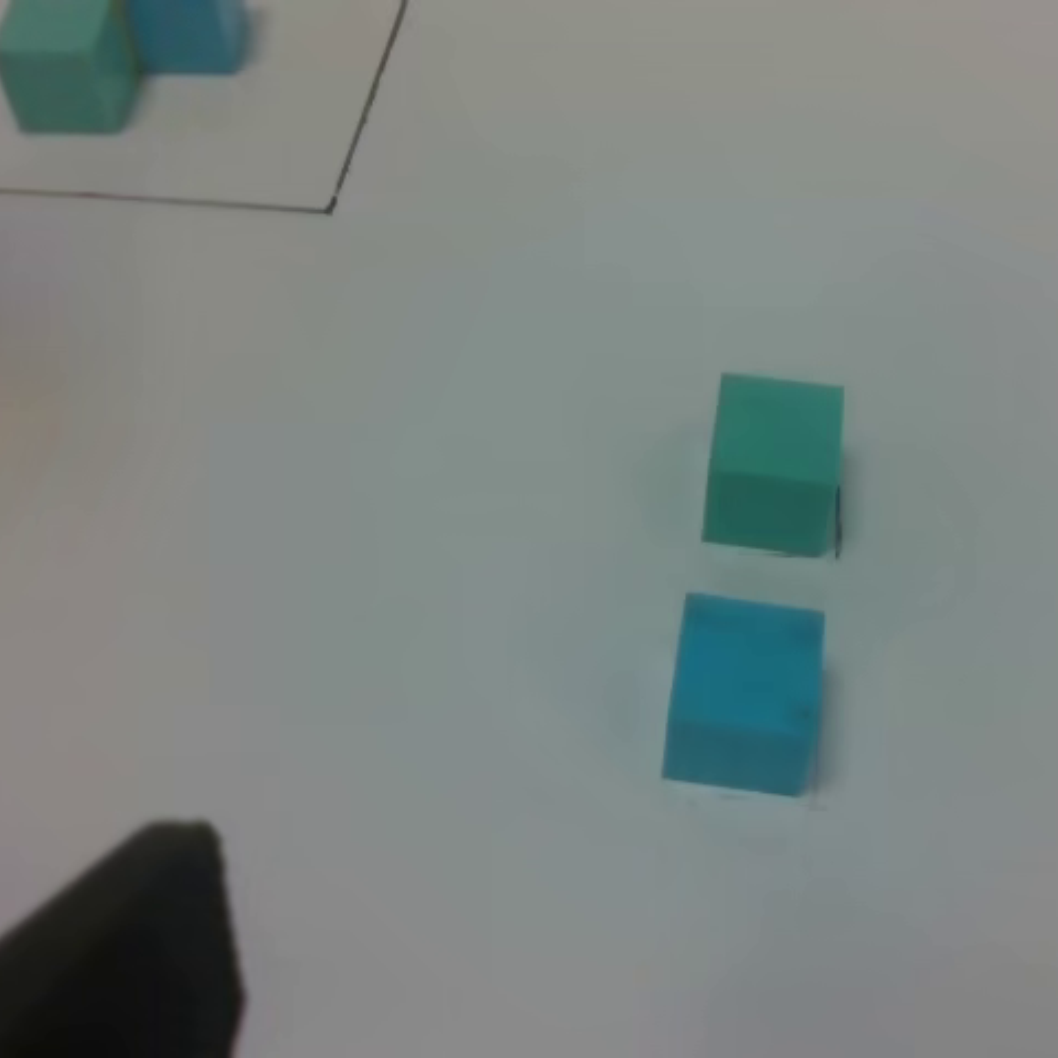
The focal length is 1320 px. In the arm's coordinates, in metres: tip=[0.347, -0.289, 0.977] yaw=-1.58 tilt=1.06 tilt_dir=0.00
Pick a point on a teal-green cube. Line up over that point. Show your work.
Teal-green cube: at (776, 461)
Spot straight below the gripper: below the image
Gap right in the image ≈ 0.038 m
Gap up in the image ≈ 0.215 m
Image right, in the arm's axes = (cos(yaw), sin(yaw)) = (cos(-1.58), sin(-1.58)) = (-0.009, -1.000)
Image up, in the arm's axes = (-sin(yaw), cos(yaw)) = (1.000, -0.009)
Move = gap right × image right + gap up × image up = 0.038 × (-0.009, -1.000) + 0.215 × (1.000, -0.009) = (0.215, -0.040) m
New position = tip + move = (0.347, -0.289) + (0.215, -0.040) = (0.562, -0.329) m
Distance to move = √(0.215² + (-0.040)²) = 0.219 m
Lined up already (within 0.02 m)? 0.219 ≥ 0.02, so no
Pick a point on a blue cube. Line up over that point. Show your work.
Blue cube: at (743, 691)
Spot straight below the gripper: below the image
Gap right in the image ≈ 0.024 m
Gap up in the image ≈ 0.142 m
Image right, in the arm's axes = (cos(yaw), sin(yaw)) = (cos(-1.58), sin(-1.58)) = (-0.009, -1.000)
Image up, in the arm's axes = (-sin(yaw), cos(yaw)) = (1.000, -0.009)
Move = gap right × image right + gap up × image up = 0.024 × (-0.009, -1.000) + 0.142 × (1.000, -0.009) = (0.142, -0.025) m
New position = tip + move = (0.347, -0.289) + (0.142, -0.025) = (0.489, -0.314) m
Distance to move = √(0.142² + (-0.025)²) = 0.144 m
Lined up already (within 0.02 m)? 0.144 ≥ 0.02, so no
